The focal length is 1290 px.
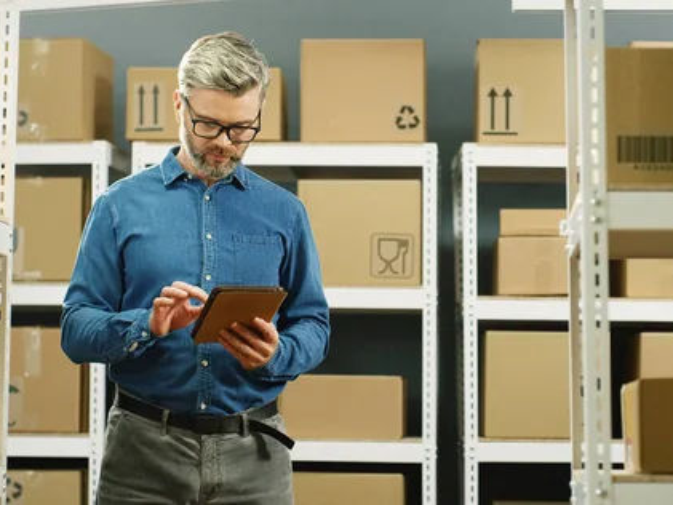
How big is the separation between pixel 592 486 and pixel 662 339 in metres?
2.20

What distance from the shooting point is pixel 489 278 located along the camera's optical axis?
4476 mm

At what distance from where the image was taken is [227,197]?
2.39m

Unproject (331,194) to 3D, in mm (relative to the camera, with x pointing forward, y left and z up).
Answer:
(3986, 15, 181)

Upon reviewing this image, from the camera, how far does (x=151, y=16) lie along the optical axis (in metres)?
4.67

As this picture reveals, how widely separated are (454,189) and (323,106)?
25.2 inches

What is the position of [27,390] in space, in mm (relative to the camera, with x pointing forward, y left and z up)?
(4059, 966, -433)

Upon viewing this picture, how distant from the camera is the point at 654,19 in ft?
15.0

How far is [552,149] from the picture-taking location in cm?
401

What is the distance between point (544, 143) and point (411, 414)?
1.09 m

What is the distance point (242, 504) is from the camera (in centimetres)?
224

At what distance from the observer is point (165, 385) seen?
2.25 meters

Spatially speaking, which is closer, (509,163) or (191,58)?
(191,58)

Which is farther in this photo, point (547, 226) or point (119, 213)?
point (547, 226)

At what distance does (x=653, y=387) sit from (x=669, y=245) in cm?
33

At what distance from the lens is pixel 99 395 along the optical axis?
13.2 ft

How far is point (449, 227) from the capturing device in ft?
14.9

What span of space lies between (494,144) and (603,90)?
2.14 metres

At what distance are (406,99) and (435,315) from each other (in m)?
0.68

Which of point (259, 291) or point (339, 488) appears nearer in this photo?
point (259, 291)

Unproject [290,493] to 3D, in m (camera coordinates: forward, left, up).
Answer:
(2.34, 0.08, -0.44)
